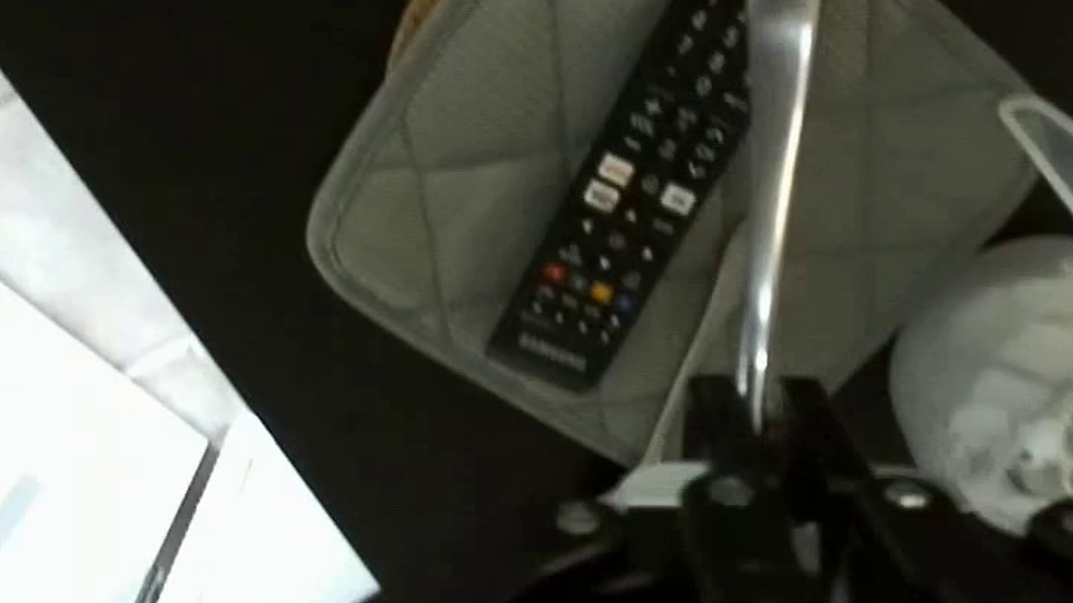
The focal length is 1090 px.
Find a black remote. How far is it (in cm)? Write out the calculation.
Location: (668, 144)
Opposite edges: (600, 131), (710, 190)
Span in the image = sqrt((710 - 600)^2 + (190 - 131)^2) = 125 px
Real span: about 4.2 cm
Distance from the camera = focal length * real span / span in the image = 1090 * 4.2 / 125 = 36.6 cm
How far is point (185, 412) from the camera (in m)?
1.272
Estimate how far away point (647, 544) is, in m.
0.125
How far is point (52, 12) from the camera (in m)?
0.361
